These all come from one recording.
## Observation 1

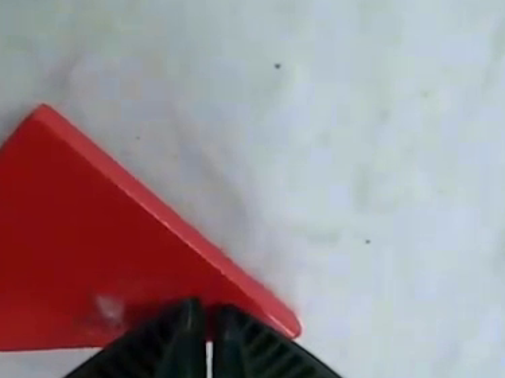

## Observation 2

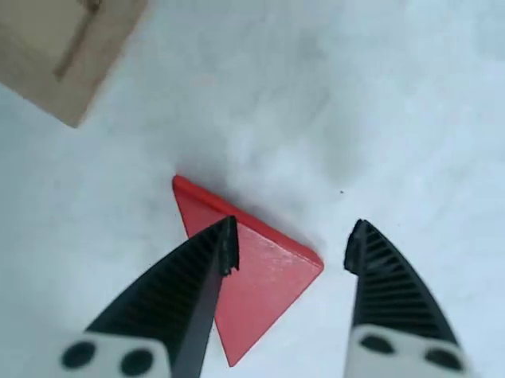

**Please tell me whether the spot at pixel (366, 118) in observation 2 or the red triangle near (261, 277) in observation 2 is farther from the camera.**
The red triangle near (261, 277) in observation 2

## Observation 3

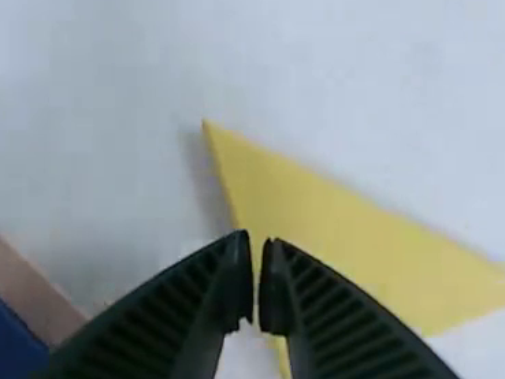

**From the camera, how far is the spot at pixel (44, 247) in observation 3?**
0.177 m

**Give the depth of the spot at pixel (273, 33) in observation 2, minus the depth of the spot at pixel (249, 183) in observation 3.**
-0.053 m

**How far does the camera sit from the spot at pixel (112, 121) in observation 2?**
0.130 m

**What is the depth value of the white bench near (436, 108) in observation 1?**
0.122 m

